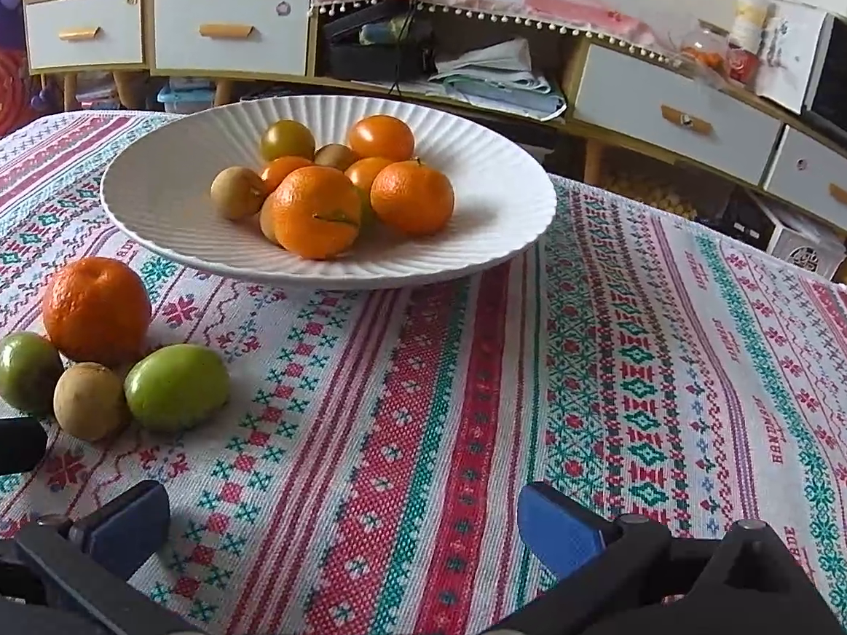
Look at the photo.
### Determine whether the green fruit near (179, 384) is narrower than 2cm.
Nope.

### How far back from the lens is the white ribbed plate near (155, 190)? Give it in centimetres. Digits only.
23.5

### How far away does the green fruit near (179, 384) sit from the point where this was shot? Give it in centimetres. Digits only.
16.1

